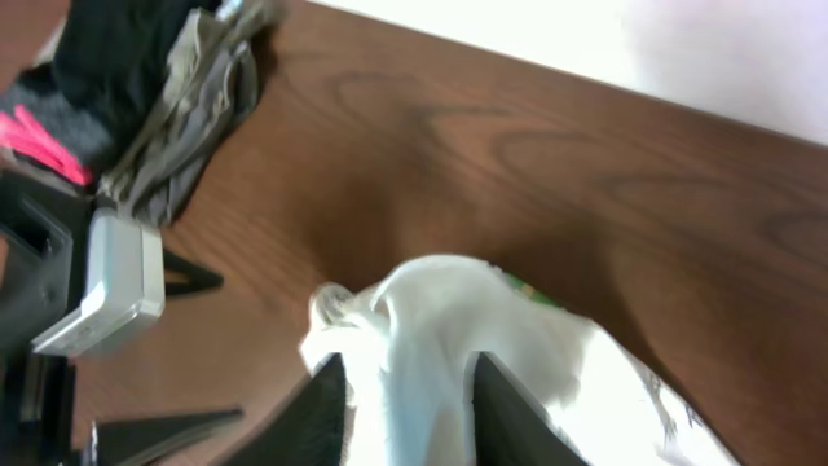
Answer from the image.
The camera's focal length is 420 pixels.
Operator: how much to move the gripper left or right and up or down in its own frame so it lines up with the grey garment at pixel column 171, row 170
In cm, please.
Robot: Left: 25.5 centimetres, then down: 5.3 centimetres
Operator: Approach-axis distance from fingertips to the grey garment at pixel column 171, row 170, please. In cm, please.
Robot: 35.4 centimetres
